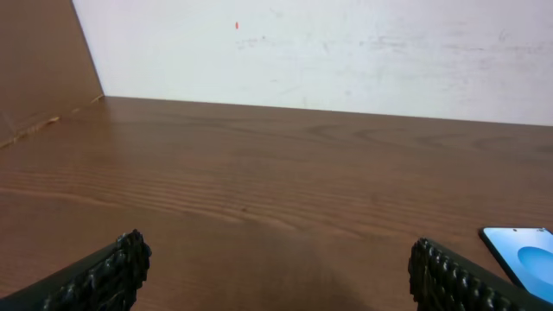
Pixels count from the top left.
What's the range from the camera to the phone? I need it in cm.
29.3
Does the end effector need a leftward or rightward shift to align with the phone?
right
